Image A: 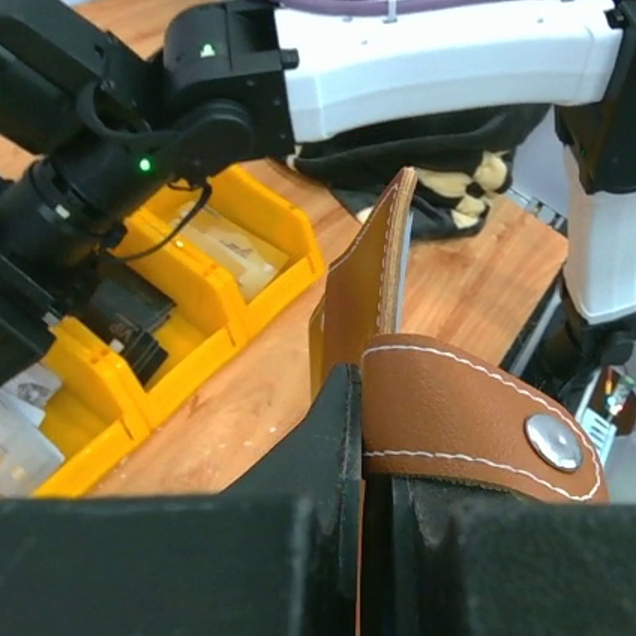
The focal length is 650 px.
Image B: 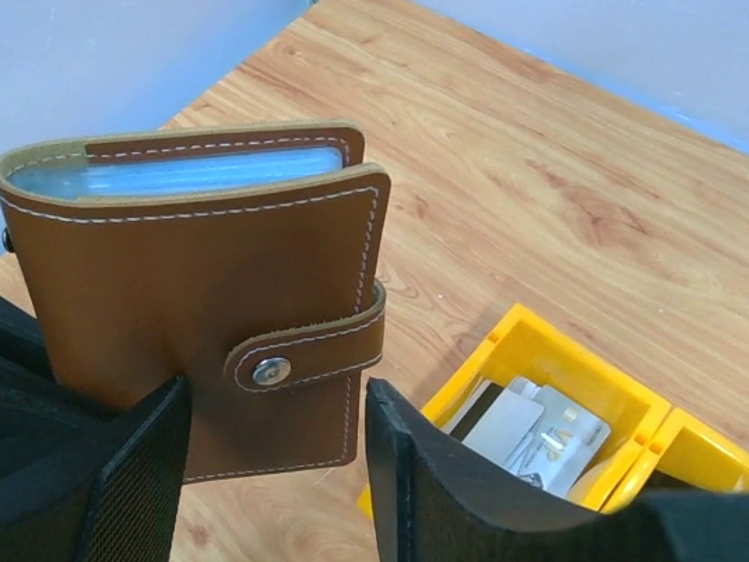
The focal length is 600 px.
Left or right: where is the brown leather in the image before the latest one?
right

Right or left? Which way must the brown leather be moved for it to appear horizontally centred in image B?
right

